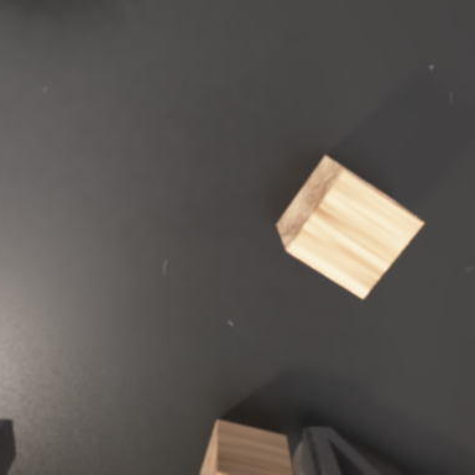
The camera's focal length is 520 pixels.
Input: What's the distance to the block at (345, 228) from the camera position?
Output: 8.0 inches
Input: If I want the fingers aimed exactly at the block at (345, 228), how do I shift them without going forward?
Output: right by 2.5 inches, up by 0.8 inches
Input: What's the forward offset of the spot at pixel (460, 53) from the fingertips along the tool axis?
Output: 5.4 inches
Input: Report the horizontal and vertical correction that brings the gripper in line with the spot at pixel (460, 53).
Output: right by 4.6 inches, up by 3.3 inches
